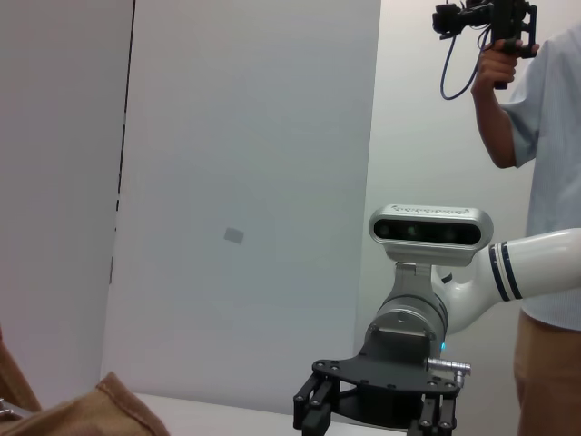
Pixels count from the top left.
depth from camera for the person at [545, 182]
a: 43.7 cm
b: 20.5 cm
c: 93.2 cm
c: 93.2 cm
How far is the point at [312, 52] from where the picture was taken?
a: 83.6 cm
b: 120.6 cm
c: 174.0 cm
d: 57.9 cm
a: 83.6 cm
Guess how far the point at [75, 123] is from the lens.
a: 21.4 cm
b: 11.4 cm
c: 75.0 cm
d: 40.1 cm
c: 75.0 cm
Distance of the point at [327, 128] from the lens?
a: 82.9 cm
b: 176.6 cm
a: 82.9 cm
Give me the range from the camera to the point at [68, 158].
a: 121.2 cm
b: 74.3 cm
b: 74.3 cm
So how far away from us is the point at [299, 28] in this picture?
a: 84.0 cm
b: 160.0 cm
a: 84.0 cm
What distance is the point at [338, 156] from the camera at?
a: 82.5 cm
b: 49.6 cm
a: 82.5 cm
